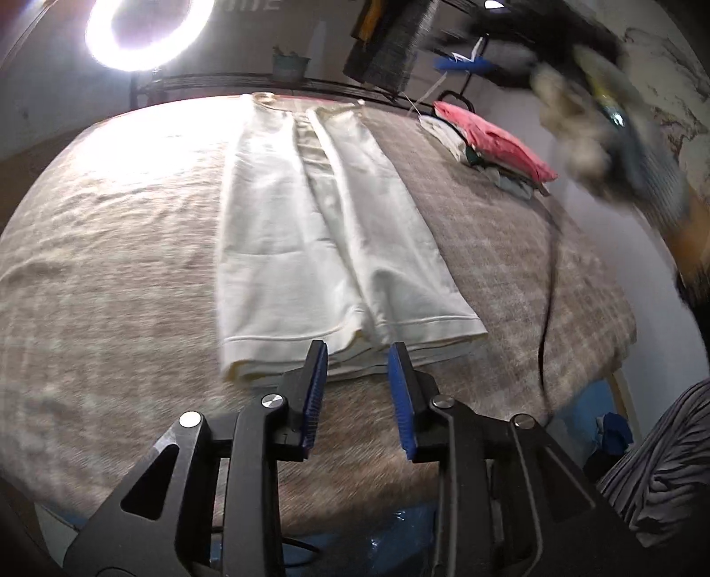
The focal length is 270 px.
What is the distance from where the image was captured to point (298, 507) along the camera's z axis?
0.105 metres

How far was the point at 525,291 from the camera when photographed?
0.883ft

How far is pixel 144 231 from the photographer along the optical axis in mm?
187

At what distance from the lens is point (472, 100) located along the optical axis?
4.725ft

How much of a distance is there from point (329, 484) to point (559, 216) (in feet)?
2.407

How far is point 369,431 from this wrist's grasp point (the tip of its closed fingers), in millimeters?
58

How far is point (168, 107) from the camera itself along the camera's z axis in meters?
0.368

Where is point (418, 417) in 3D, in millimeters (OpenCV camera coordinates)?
(18, 40, 71)

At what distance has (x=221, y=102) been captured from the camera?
40.5 cm

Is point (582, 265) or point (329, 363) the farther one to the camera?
point (582, 265)

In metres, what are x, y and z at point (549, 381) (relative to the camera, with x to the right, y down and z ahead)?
(0.186, 0.097, 0.199)

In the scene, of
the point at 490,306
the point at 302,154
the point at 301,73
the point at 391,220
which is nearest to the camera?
the point at 490,306

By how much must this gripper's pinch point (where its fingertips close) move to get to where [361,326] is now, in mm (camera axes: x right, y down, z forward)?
(4, -5, 40)

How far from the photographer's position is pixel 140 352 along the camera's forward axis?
13.0 centimetres

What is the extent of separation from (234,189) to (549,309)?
37.4 centimetres

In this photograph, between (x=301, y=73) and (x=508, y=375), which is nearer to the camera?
(x=508, y=375)

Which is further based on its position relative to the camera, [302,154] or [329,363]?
[302,154]

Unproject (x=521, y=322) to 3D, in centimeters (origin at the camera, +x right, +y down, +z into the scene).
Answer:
(16.7, 4.2, 23.5)

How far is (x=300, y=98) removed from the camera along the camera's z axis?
492mm

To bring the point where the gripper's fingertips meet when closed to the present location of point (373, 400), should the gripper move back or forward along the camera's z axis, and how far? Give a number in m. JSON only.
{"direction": "forward", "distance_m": 0.028}

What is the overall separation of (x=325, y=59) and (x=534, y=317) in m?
1.581

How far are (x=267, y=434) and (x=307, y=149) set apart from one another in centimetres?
33.9

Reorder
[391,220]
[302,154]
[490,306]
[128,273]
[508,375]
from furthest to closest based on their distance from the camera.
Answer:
[302,154] → [391,220] → [490,306] → [508,375] → [128,273]

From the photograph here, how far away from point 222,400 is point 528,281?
33.3 cm

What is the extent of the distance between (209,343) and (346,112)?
453 millimetres

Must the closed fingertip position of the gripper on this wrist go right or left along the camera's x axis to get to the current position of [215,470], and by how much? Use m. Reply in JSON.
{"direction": "left", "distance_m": 0.040}

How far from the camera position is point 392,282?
21.7 centimetres
